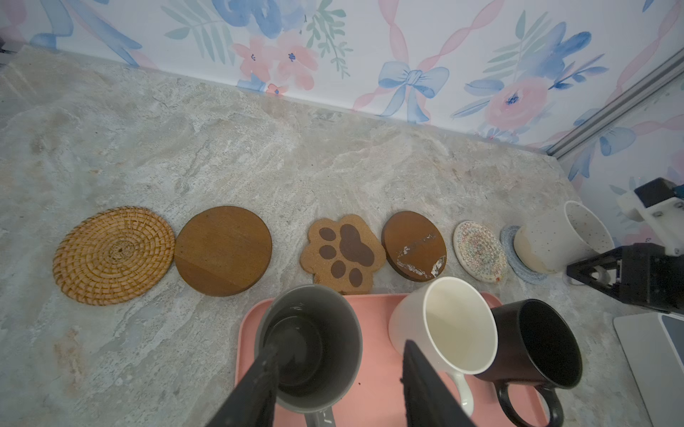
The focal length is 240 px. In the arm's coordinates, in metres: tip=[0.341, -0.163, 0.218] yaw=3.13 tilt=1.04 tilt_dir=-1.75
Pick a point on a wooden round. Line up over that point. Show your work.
Wooden round: at (224, 245)
Going straight down, the gripper lands at: (286, 365)
Gap right in the picture ≈ -0.087 m
Gap up in the picture ≈ 0.118 m
Picture right, in the arm's axes = (cos(yaw), sin(yaw)) = (cos(3.13), sin(3.13)) = (-1.000, 0.012)
Picture up, in the arm's axes = (-sin(yaw), cos(yaw)) = (-0.012, -1.000)
Move = gap right * picture right + gap up * picture up = -0.087 * (-1.000, 0.012) + 0.118 * (-0.012, -1.000) = (0.086, -0.119) m
Target = tip + move = (0.341, -0.163) + (0.086, -0.119) = (0.427, -0.282) m
Distance to move = sqrt(0.086^2 + (-0.119)^2) = 0.147 m
Lined up before the move (within 0.02 m)? 0.147 >= 0.02, so no
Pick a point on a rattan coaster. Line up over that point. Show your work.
Rattan coaster: at (115, 254)
Going straight down, the gripper lands at: (286, 365)
Gap right in the picture ≈ -0.195 m
Gap up in the picture ≈ 0.098 m
Picture right, in the arm's axes = (cos(yaw), sin(yaw)) = (cos(3.13), sin(3.13)) = (-1.000, 0.012)
Picture up, in the arm's axes = (-sin(yaw), cos(yaw)) = (-0.012, -1.000)
Move = gap right * picture right + gap up * picture up = -0.195 * (-1.000, 0.012) + 0.098 * (-0.012, -1.000) = (0.194, -0.100) m
Target = tip + move = (0.341, -0.163) + (0.194, -0.100) = (0.535, -0.263) m
Distance to move = sqrt(0.194^2 + (-0.100)^2) = 0.218 m
Lined up before the move (within 0.02 m)? 0.218 >= 0.02, so no
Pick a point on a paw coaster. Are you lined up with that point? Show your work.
Paw coaster: at (343, 255)
Going straight down, the gripper lands at: (286, 365)
Gap right in the picture ≈ 0.064 m
Gap up in the picture ≈ 0.124 m
Picture right, in the arm's axes = (cos(yaw), sin(yaw)) = (cos(3.13), sin(3.13)) = (-1.000, 0.012)
Picture up, in the arm's axes = (-sin(yaw), cos(yaw)) = (-0.012, -1.000)
Move = gap right * picture right + gap up * picture up = 0.064 * (-1.000, 0.012) + 0.124 * (-0.012, -1.000) = (-0.065, -0.123) m
Target = tip + move = (0.341, -0.163) + (-0.065, -0.123) = (0.276, -0.286) m
Distance to move = sqrt((-0.065)^2 + (-0.123)^2) = 0.139 m
Lined up (within 0.02 m)? 0.139 >= 0.02, so no
